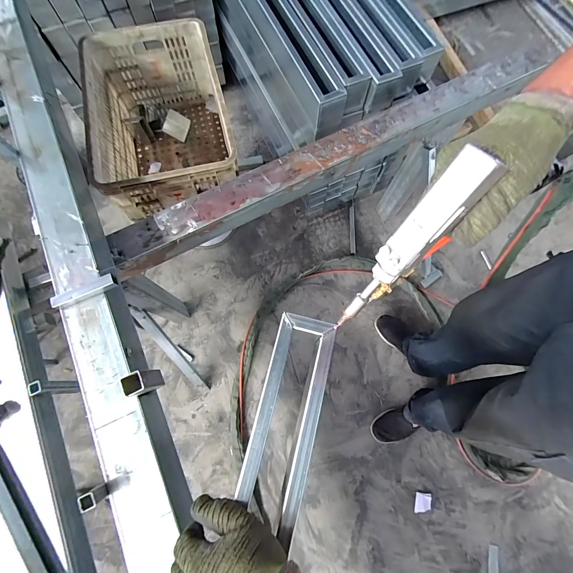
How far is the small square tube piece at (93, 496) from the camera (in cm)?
41.6
